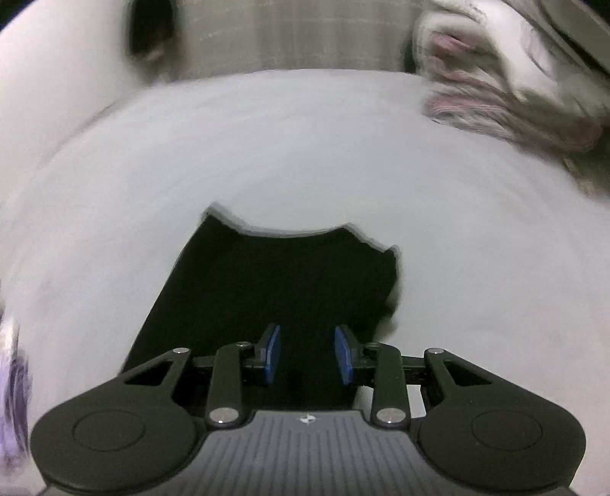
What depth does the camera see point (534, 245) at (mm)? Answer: 271
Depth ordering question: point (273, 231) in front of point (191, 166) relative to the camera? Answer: yes
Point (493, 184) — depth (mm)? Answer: 362
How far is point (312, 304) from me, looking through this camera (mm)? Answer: 233
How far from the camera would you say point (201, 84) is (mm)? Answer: 1018
